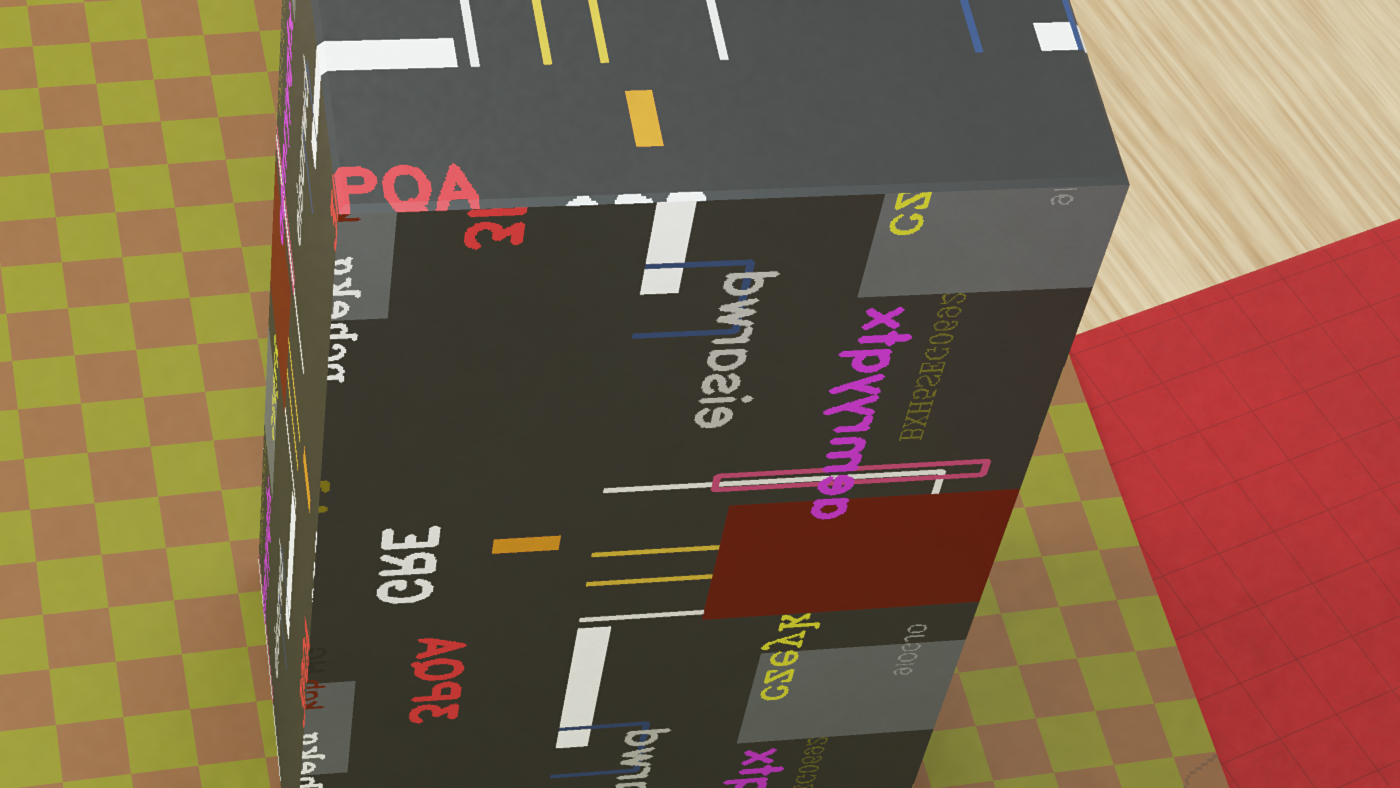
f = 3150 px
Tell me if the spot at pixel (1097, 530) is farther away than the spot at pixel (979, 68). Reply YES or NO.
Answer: YES
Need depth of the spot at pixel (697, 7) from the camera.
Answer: Roughly 0.395 m.
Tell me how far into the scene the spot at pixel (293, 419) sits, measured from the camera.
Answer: Looks like 0.447 m.
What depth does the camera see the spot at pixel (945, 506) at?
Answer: Approximately 0.437 m.
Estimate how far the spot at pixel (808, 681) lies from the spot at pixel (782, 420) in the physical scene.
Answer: My estimate is 0.067 m.
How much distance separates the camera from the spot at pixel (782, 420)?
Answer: Close to 0.415 m.
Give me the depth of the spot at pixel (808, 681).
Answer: It's about 0.468 m away.
